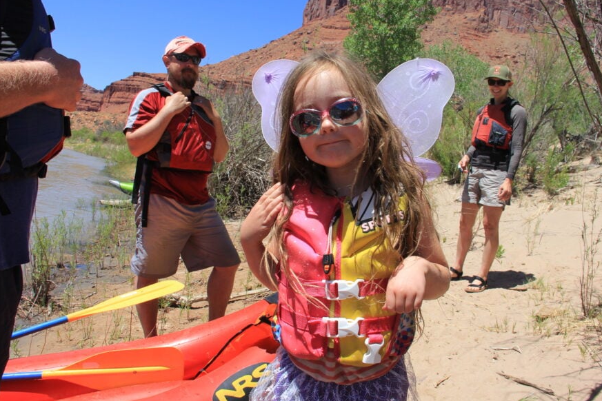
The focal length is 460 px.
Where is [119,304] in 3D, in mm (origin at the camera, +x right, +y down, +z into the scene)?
(-986, 564, 2489)

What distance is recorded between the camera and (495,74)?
12.3ft

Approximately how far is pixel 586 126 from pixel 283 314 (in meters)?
9.09

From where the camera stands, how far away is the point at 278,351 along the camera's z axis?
1437 millimetres

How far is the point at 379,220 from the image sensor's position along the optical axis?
4.14 ft

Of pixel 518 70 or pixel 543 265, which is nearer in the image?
pixel 543 265

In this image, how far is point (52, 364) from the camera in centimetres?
213

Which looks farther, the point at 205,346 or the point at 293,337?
the point at 205,346

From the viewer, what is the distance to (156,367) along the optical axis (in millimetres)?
2165

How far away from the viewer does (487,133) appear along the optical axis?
12.6 ft

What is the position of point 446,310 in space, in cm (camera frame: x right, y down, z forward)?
(108, 82, 342)

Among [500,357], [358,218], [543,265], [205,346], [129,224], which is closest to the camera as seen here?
[358,218]

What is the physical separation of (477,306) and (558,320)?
1.92 feet

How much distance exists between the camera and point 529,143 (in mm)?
7247

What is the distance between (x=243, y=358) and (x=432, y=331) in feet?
5.40

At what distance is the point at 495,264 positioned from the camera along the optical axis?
445 centimetres

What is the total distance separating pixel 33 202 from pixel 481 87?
9757 mm

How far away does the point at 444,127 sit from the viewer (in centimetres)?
866

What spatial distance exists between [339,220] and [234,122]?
236 inches

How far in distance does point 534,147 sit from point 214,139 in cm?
659

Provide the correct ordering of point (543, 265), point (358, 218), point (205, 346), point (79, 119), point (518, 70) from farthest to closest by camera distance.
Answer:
point (79, 119) → point (518, 70) → point (543, 265) → point (205, 346) → point (358, 218)

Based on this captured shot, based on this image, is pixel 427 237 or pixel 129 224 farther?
pixel 129 224

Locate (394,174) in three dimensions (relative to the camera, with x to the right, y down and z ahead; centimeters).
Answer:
(27, -8, 134)
